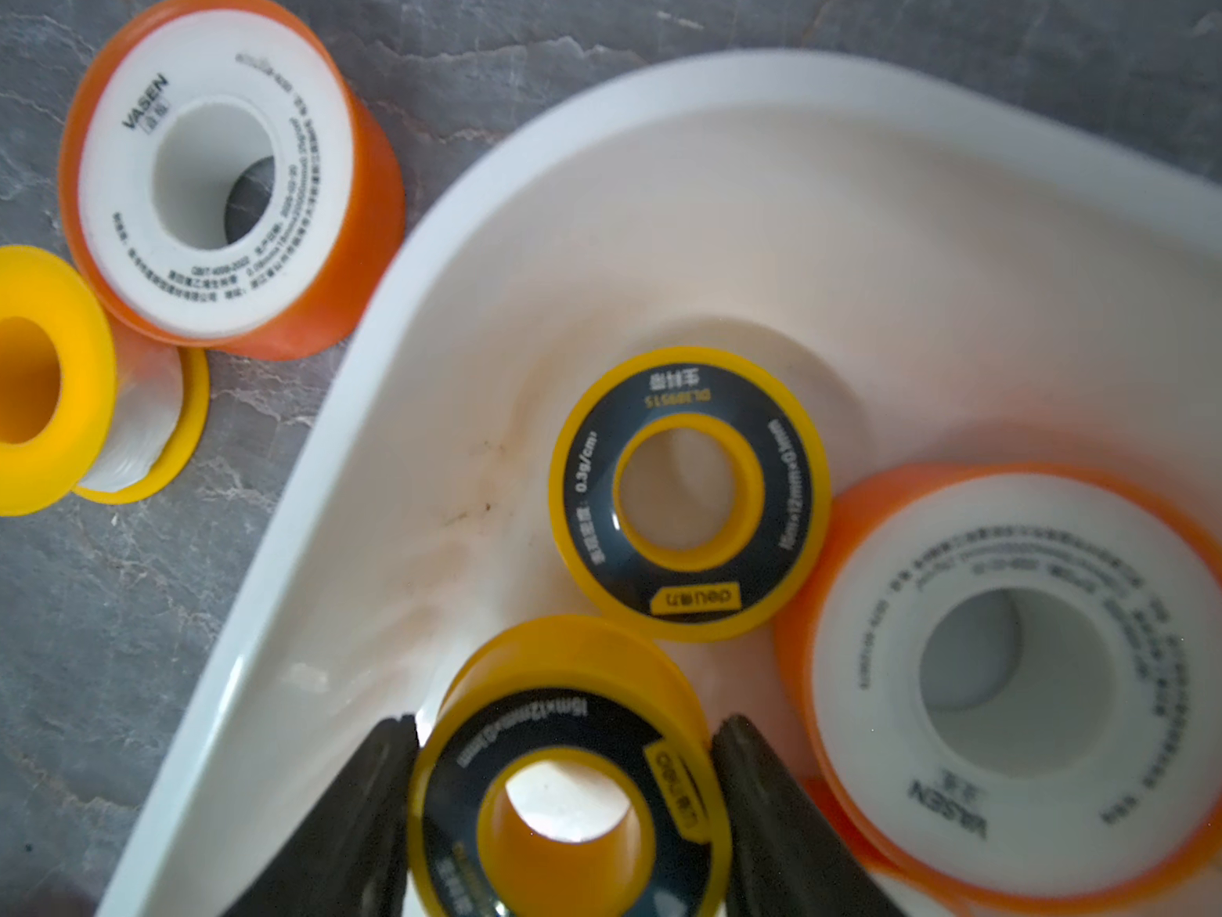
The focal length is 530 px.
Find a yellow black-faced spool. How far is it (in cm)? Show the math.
Position in the image: (569, 690)
Endpoints: (416, 766), (711, 766)
Span in pixels = 711 − 416 = 295 px
True span ≈ 4.6 cm
Depth = focal length × true span ÷ span in pixels = 530 × 4.6 ÷ 295 = 8.3 cm
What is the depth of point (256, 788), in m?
0.08
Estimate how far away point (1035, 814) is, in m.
0.09
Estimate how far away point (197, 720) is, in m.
0.07
